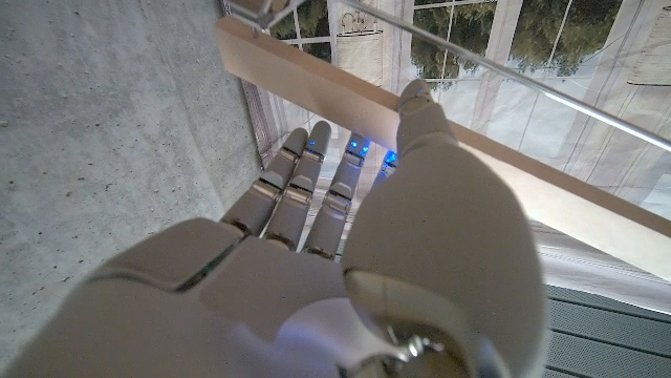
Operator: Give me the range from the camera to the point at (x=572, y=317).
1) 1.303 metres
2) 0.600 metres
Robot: 1) 1.303 metres
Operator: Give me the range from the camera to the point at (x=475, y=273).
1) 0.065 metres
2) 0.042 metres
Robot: 2) 0.042 metres
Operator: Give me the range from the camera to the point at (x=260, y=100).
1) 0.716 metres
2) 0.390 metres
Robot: 1) 0.716 metres
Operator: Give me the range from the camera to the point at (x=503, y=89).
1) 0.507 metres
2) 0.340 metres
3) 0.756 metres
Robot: 1) 0.507 metres
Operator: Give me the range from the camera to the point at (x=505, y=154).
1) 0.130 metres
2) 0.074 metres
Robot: 1) 0.130 metres
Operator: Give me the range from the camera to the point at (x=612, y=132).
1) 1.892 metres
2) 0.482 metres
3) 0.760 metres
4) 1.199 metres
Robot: 2) 0.482 metres
